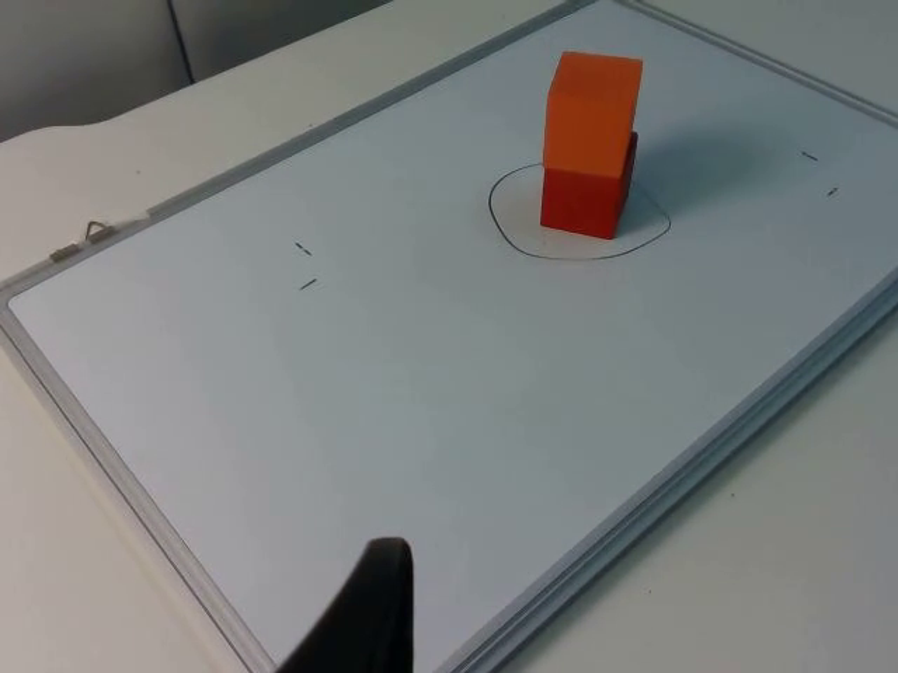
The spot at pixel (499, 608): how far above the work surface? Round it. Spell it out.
Zero centimetres
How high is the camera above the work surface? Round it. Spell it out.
Thirty-eight centimetres
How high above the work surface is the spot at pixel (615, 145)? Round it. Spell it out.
Eight centimetres
